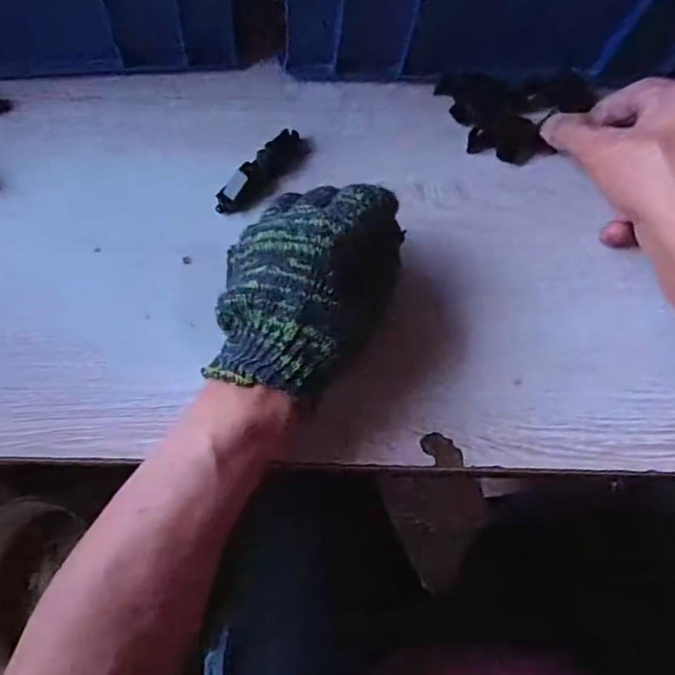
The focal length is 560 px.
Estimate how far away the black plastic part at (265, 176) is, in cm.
40.7
